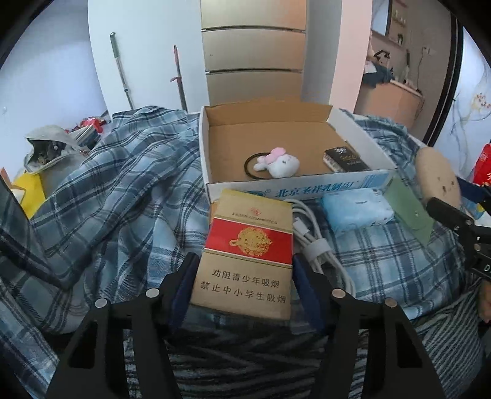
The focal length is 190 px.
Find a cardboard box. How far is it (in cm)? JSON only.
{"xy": [244, 270], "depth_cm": 10.2}
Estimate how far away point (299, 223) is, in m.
0.165
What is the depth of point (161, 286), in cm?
7.9
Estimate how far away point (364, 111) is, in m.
1.100
